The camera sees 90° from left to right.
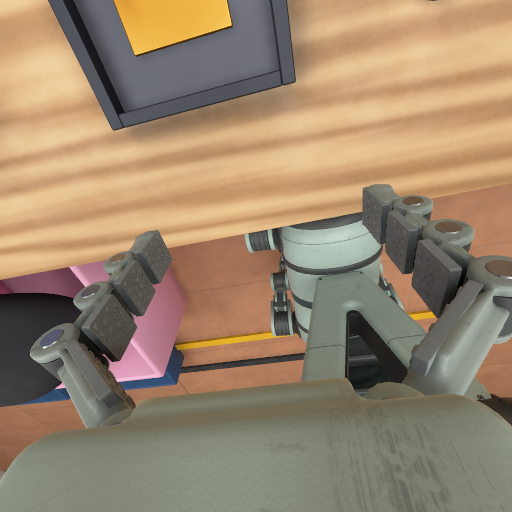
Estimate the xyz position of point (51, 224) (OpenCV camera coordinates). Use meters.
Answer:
(-0.335, -0.052, 0.418)

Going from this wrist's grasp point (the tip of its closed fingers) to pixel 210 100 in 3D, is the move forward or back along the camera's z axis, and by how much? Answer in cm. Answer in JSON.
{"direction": "forward", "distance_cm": 13.5}

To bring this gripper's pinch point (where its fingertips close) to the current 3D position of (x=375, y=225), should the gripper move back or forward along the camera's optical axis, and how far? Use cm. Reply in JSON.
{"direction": "back", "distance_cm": 2.1}

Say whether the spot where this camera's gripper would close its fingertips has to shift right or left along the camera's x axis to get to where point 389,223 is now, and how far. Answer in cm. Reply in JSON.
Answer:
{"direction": "right", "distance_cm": 5.6}

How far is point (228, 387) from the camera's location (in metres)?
2.22

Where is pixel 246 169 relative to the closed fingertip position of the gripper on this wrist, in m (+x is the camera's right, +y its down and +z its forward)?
(-0.015, -0.105, 0.212)

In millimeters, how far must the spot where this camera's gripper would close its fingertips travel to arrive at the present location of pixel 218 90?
213

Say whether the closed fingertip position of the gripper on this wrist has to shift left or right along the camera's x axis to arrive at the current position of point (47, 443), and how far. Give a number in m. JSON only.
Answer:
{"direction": "left", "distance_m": 0.039}

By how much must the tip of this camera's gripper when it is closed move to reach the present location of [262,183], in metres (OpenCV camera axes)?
(0.008, -0.089, 0.223)

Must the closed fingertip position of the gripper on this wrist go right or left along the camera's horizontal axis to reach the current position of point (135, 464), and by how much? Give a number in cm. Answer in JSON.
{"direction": "left", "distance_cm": 2.0}

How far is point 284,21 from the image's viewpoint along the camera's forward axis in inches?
9.65

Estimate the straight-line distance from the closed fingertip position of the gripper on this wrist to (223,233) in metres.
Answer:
0.28

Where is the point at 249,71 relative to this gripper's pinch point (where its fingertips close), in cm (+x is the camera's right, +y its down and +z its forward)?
(-0.9, -18.9, 13.6)

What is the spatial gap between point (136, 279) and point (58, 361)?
45mm

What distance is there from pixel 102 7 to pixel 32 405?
3.45 m

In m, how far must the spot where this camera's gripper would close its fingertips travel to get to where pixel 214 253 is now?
1.27

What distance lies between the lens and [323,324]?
0.52 m

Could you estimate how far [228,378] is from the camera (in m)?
2.13

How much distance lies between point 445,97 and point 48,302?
1333 mm

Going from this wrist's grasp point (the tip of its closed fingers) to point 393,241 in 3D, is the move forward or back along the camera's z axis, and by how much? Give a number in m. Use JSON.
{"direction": "back", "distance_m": 0.039}
